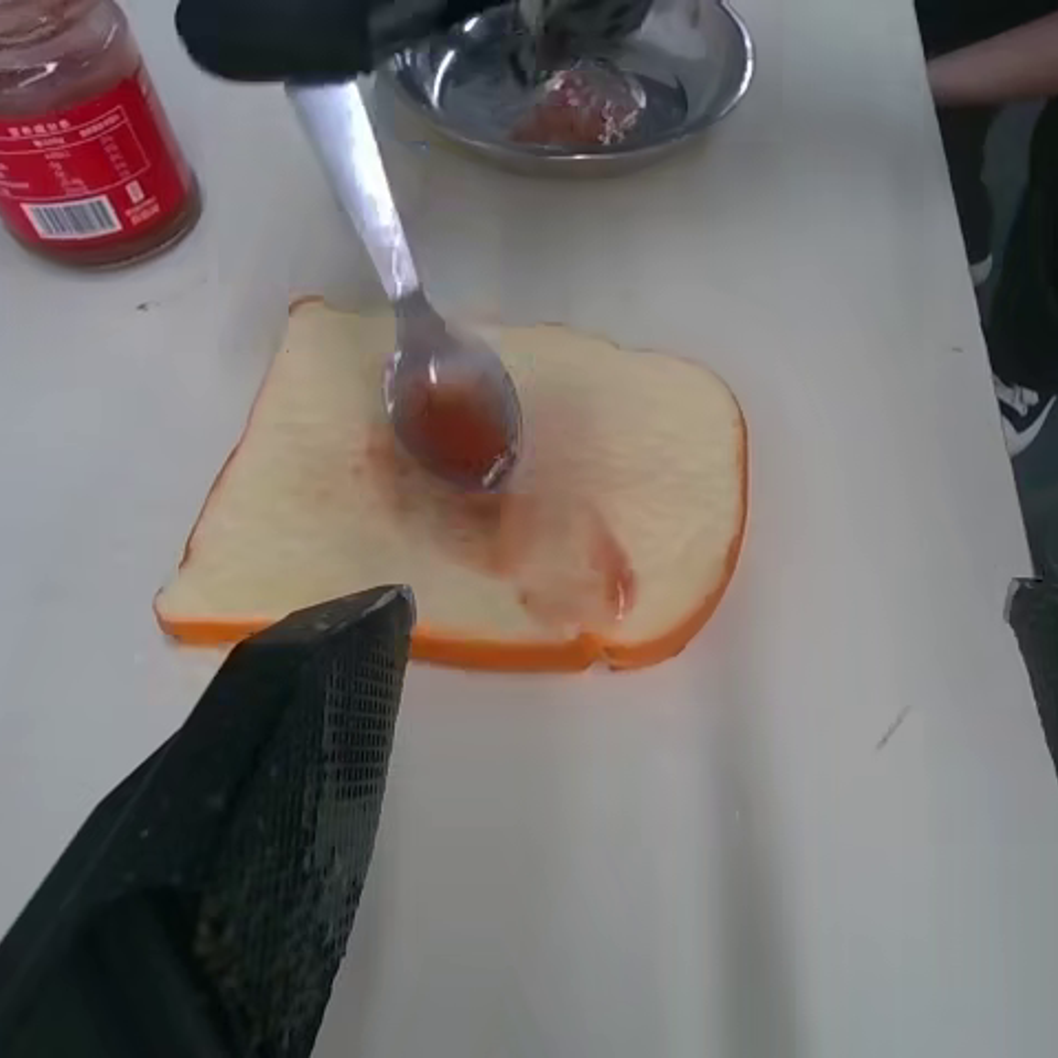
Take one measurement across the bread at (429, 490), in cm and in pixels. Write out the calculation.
True span ≈ 13.4 cm
Opposite edges: (223, 468), (744, 524)
Span in the image = √((744 − 223)² + (524 − 468)²) = 524 px
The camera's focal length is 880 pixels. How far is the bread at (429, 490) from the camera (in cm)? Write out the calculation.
Distance = focal length × true span ÷ span in the image = 880 × 13.4 ÷ 524 = 22.5 cm
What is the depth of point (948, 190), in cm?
31.8
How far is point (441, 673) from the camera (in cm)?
20.4
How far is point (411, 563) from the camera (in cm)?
20.8
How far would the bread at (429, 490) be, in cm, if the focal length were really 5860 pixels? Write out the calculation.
Distance = focal length × true span ÷ span in the image = 5860 × 13.4 ÷ 524 = 149.9 cm
